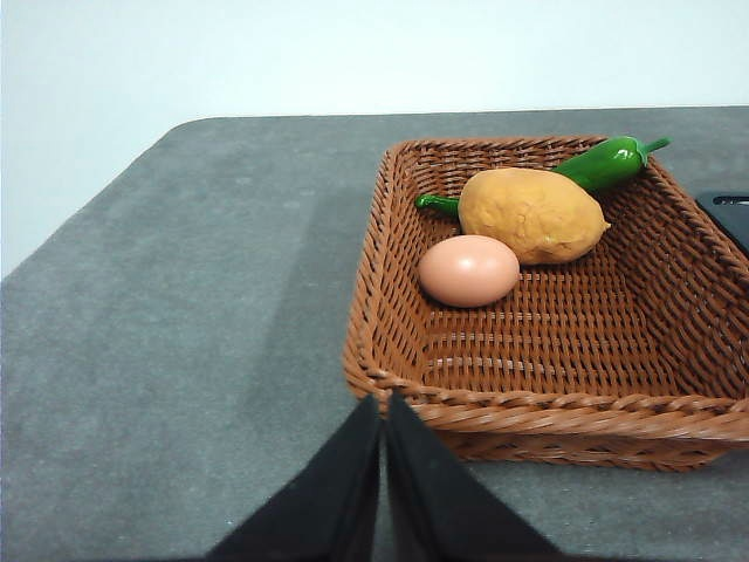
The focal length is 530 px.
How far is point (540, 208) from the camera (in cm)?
32.5
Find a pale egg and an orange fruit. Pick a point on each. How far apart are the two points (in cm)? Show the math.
Pale egg: pixel (468, 269), depth ≈ 30.3 cm
Orange fruit: pixel (533, 213), depth ≈ 32.5 cm
Offset across the image ≈ 5.5 cm
Depth offset = 32.5 - 30.3 = 2.2 cm
Total distance = sqrt(offset across the image^2 + depth offset^2) = sqrt(5.5^2 + 2.2^2) = 5.9 cm
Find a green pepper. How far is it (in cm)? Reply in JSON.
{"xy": [609, 162], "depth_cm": 36.8}
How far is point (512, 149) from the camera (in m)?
0.420
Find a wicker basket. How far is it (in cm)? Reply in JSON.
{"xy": [550, 340], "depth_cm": 30.0}
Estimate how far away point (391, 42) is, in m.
0.659
